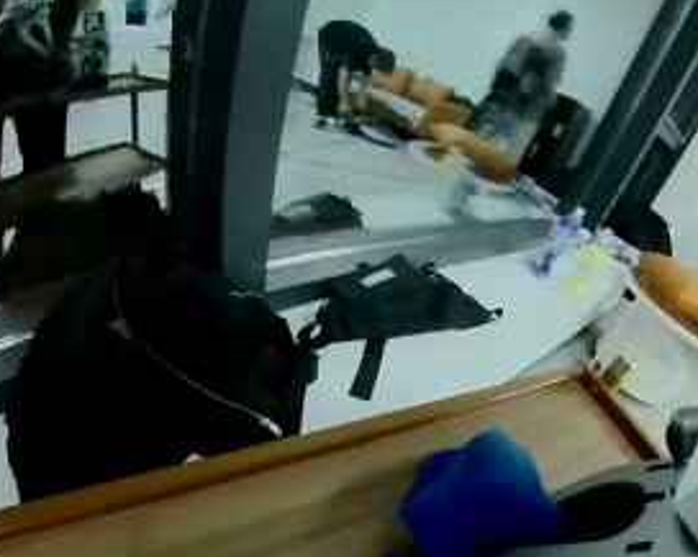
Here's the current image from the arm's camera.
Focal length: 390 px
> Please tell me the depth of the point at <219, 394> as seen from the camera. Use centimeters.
50.4
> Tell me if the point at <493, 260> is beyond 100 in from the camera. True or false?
False
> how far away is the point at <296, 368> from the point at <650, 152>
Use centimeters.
232.3
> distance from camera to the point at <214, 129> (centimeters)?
51.7
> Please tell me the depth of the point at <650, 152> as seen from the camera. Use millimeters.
1839
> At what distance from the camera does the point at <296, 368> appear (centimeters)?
59.1
